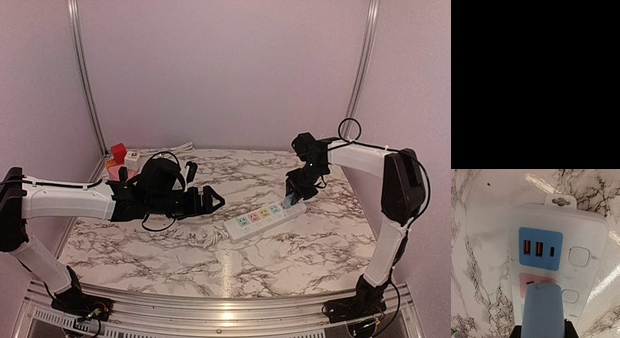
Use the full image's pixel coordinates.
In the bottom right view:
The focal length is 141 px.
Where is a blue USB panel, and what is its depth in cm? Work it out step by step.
Location: (539, 249)
Edges: (519, 246), (560, 252)
Size in the image = √((560 - 519)² + (252 - 246)²) = 41 px
True size ≈ 3.3 cm
Depth = focal length × true size / size in the image = 141 × 3.3 / 41 = 11.3 cm
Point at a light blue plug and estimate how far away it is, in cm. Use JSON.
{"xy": [542, 319], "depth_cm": 8.1}
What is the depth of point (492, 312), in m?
0.23
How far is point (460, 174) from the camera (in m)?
0.12
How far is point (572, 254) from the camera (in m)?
0.10
